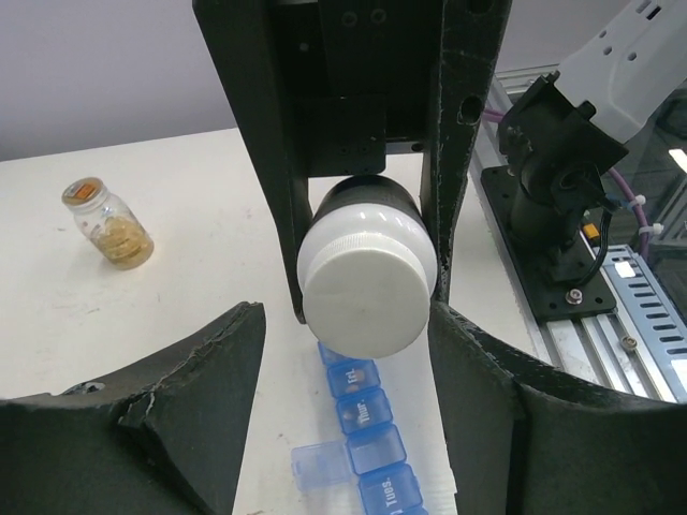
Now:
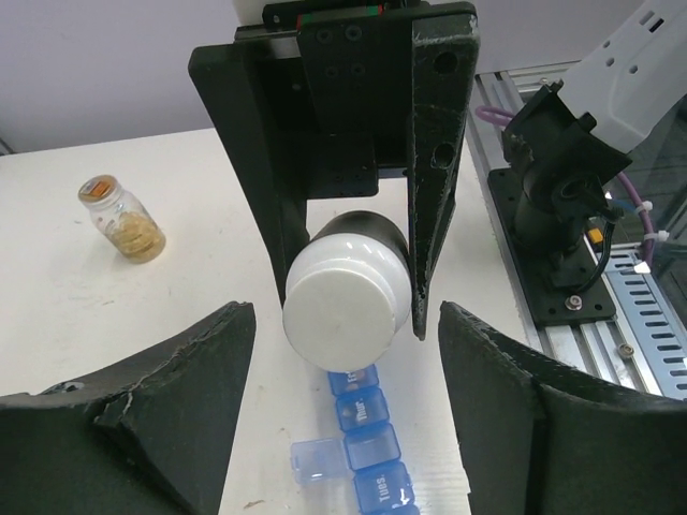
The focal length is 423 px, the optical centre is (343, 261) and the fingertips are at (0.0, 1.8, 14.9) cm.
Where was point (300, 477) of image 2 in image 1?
[301, 484]
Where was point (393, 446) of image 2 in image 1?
[398, 448]
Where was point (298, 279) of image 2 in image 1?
[317, 260]
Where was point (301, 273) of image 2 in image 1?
[317, 252]
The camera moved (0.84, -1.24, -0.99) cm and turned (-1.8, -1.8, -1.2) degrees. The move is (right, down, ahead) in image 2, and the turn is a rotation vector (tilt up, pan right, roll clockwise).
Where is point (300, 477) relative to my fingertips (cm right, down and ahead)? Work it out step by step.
Match in image 1: (301, 484)
Lens distortion: small
Without the rotation = (301, 484) rotated by (1.8, 1.8, 1.2) degrees = (311, 466)
Shift in x = 311 − 300 = 11 px
Pixels from centre = 311 − 343 = -32 px
Depth = (focal length × move right − pixels from centre × move ahead) / shift = (423 × 0.84 − (-32) × (-0.99)) / 11 = (355.32 − 31.68) / 11 = 323.64 / 11 = 29.4 cm
Right of the camera ≈ -3.1 cm
Down from the camera ≈ 15.2 cm
Offset = (right, down, depth) − fingertips = (-3.1, 15.2, 29.4) − (0.0, 1.8, 14.9) = (-3.1, 13.4, 14.5) cm
Between the fingers? no
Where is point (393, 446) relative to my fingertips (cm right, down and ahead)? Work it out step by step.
Match in image 1: (398, 448)
Lens distortion: small
Without the rotation = (398, 448) rotated by (1.8, 1.8, 1.2) degrees = (407, 434)
Shift in x = 407 − 393 = 14 px
Pixels from centre = 407 − 343 = 64 px
Depth = (focal length × move right − pixels from centre × move ahead) / shift = (423 × 0.84 − 64 × (-0.99)) / 14 = (355.32 − (-63.36)) / 14 = 418.68 / 14 = 29.9 cm
Right of the camera = (x − centre x) × depth / focal length = (393 − 343) × 29.9 / 423 = 3.5 cm
Down from the camera = (y − centre y) × depth / focal length = (446 − 261) × 29.9 / 423 = 13.1 cm
Offset = (right, down, depth) − fingertips = (3.5, 13.1, 29.9) − (0.0, 1.8, 14.9) = (3.5, 11.3, 15.0) cm
Between the fingers? no
